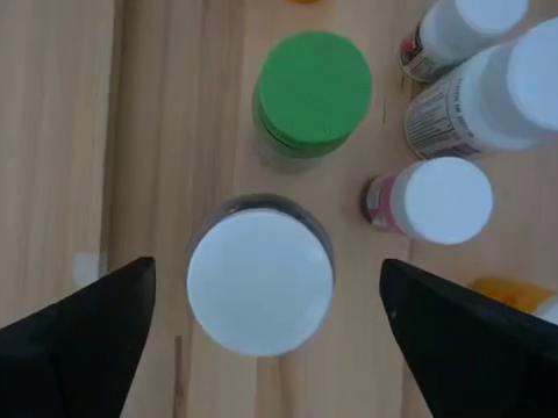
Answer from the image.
The small white bottle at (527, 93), compared to the white cap at (260, 265), appears on the right side in the image.
Vertical direction in the photo, the small white bottle to the white cap at (260, 265): down.
